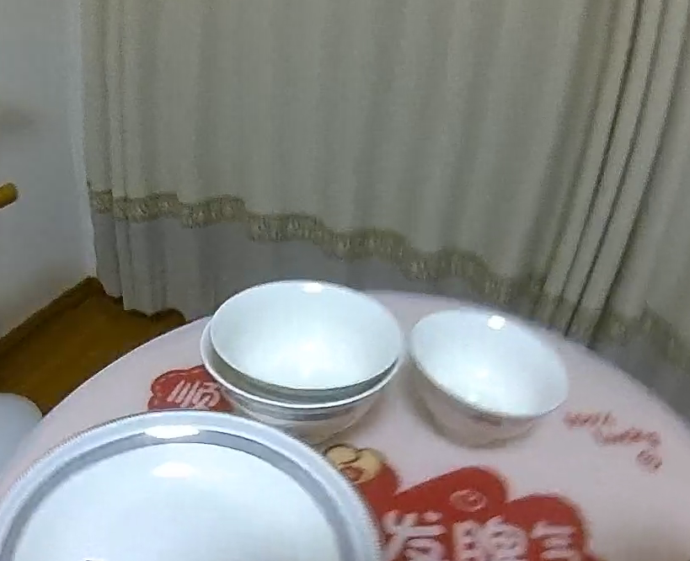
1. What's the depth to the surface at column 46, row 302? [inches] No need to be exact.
70 in
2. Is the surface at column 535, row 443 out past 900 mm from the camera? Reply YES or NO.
NO
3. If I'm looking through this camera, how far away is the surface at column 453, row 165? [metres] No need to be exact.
1.29 m
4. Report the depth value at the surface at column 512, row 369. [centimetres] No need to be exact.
48 cm
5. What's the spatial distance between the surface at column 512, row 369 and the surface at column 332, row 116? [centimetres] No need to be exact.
102 cm
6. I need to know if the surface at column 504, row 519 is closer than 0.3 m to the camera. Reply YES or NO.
NO
